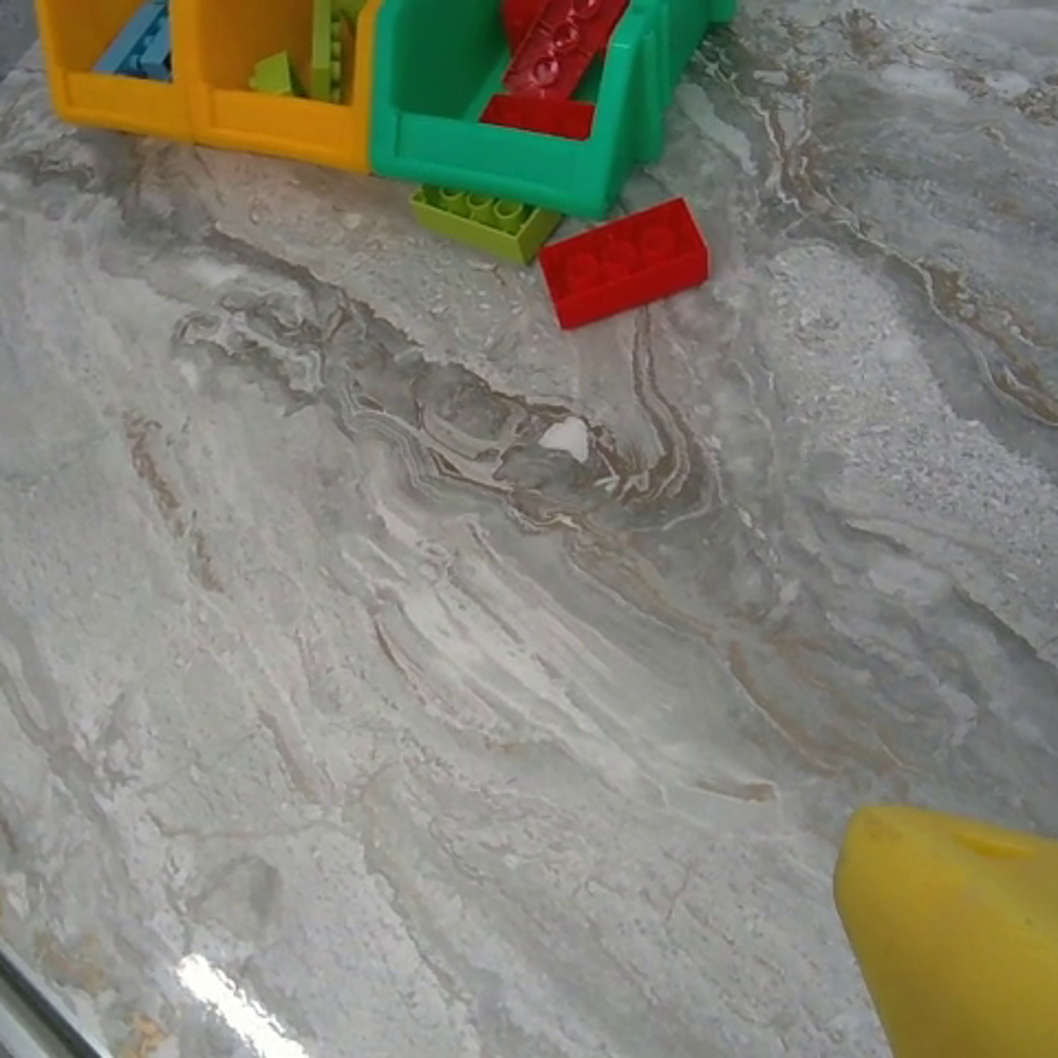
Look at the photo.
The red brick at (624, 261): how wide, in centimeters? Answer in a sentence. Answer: The breadth of the red brick at (624, 261) is about 4 centimeters.
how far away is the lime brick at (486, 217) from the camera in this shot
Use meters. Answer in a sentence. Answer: From the viewpoint of this photo, the lime brick at (486, 217) is 0.40 meters away.
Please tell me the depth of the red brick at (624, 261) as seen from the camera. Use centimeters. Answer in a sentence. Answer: The camera sees the red brick at (624, 261) at a depth of 36 centimeters.
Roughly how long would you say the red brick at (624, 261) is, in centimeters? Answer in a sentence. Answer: Tip to tip, the red brick at (624, 261) measures about 7 centimeters.
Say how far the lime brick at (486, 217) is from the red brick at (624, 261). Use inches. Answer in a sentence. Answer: The 3D distance between the lime brick at (486, 217) and the red brick at (624, 261) comes to 3 inches.
